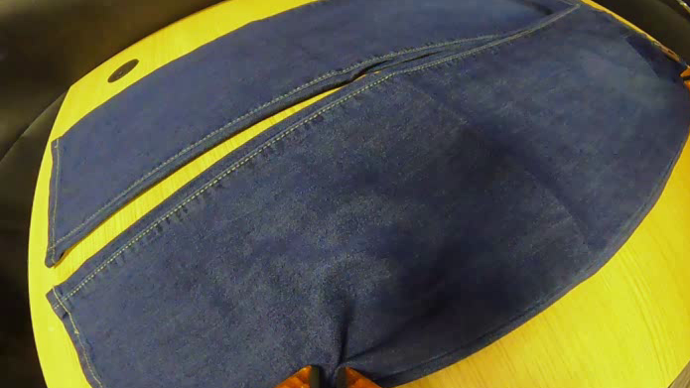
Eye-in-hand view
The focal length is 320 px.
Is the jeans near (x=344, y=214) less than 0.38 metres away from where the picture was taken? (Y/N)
Y
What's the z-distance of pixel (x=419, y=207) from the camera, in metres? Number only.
0.165
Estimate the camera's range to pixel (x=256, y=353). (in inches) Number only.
5.3
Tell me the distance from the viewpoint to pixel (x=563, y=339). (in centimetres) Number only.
11.8
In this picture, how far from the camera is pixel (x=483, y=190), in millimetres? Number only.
164
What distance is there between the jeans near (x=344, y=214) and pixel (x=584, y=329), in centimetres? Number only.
15.2
